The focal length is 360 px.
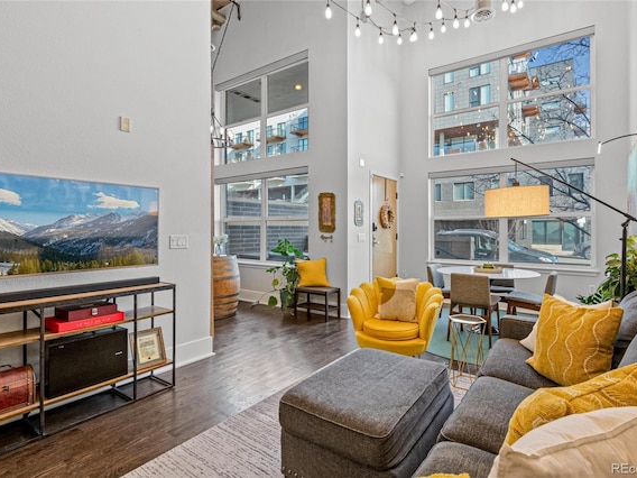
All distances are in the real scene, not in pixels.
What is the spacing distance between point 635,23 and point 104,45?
5299 mm

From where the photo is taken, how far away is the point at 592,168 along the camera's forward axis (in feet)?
16.2

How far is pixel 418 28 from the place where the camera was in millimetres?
6283

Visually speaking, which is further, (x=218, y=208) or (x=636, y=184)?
(x=218, y=208)

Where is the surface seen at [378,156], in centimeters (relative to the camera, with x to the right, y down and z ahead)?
(98, -135, 585)

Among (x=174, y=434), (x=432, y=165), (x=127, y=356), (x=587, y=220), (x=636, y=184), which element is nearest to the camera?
(x=174, y=434)

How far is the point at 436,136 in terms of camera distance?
247 inches

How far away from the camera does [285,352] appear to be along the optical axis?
366 centimetres

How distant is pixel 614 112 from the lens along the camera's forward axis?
4.69m

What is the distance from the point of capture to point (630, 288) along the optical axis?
2.52 m

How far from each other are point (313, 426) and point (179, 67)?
10.5 ft

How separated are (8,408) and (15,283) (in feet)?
2.47

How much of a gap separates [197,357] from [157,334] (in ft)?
2.07

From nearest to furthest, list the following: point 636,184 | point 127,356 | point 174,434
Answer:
point 174,434 → point 127,356 → point 636,184

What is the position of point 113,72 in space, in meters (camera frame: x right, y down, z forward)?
(-1.59, -1.30, 2.83)

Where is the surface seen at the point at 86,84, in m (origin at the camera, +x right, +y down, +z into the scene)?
(-1.70, -1.13, 2.67)

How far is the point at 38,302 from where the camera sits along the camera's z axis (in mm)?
2187

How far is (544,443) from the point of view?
693 mm

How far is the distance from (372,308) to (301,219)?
9.86 ft

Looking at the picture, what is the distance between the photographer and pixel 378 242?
5.97 meters

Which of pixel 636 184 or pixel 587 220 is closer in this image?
pixel 636 184

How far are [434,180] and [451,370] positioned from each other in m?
3.99

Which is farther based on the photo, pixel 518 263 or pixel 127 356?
pixel 518 263
